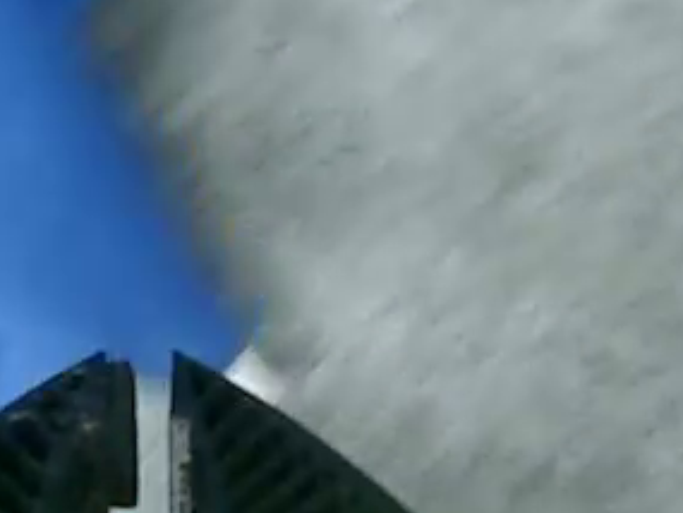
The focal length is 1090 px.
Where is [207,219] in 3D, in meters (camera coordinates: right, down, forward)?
(-0.020, -0.006, 0.164)

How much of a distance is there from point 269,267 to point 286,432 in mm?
54

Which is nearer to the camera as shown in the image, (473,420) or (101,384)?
(101,384)

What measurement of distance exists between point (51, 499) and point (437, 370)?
0.087 metres

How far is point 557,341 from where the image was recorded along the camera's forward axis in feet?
0.594

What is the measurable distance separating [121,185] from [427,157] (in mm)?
46

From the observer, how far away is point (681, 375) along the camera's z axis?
0.187 meters

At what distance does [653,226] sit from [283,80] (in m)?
0.062

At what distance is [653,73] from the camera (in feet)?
0.540

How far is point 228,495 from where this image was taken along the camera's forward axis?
0.358ft

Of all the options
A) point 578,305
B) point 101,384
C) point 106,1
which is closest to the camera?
point 101,384

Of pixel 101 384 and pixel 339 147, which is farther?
pixel 339 147

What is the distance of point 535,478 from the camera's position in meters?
0.192

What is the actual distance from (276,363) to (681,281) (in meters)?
0.065

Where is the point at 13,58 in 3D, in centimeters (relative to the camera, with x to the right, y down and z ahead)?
(-4.6, -2.8, 14.8)

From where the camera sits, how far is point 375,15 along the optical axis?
0.510ft

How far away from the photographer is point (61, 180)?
6.17 inches

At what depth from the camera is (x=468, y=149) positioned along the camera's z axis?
16.6cm

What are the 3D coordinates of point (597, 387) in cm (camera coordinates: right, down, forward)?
(4.1, 2.1, 18.6)

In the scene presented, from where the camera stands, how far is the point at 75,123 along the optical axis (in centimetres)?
15.4

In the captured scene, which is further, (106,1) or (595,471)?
(595,471)

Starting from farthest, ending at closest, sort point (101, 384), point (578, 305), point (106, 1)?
point (578, 305) → point (106, 1) → point (101, 384)
